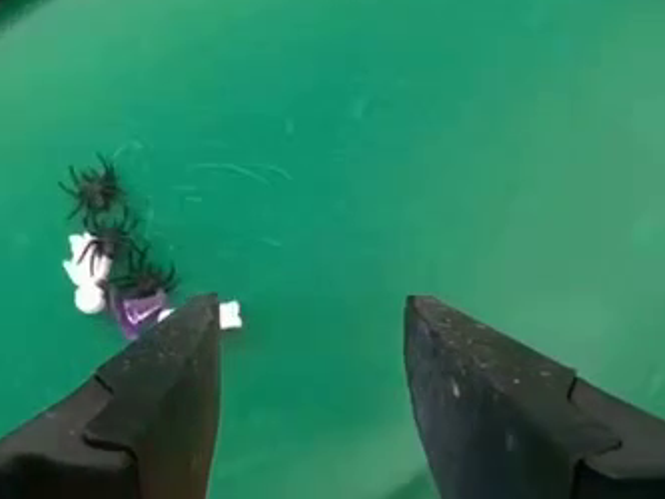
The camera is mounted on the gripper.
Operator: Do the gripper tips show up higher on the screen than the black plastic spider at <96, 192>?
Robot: no
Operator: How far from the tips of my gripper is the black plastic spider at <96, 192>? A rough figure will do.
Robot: around 21 centimetres
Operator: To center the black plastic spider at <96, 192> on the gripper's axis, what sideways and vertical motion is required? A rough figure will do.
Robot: left: 8 centimetres, then down: 4 centimetres
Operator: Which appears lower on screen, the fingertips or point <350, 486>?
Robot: point <350, 486>
